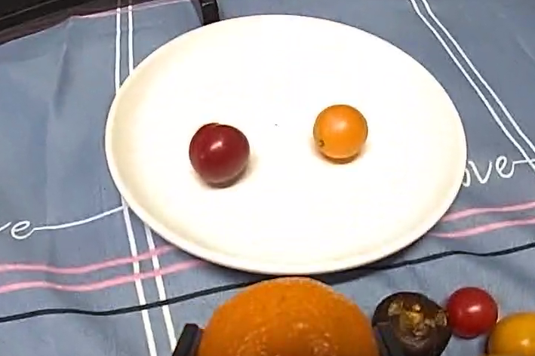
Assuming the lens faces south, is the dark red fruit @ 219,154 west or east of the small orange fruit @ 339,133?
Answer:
east
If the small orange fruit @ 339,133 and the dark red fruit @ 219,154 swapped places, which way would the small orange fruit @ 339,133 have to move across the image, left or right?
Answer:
left
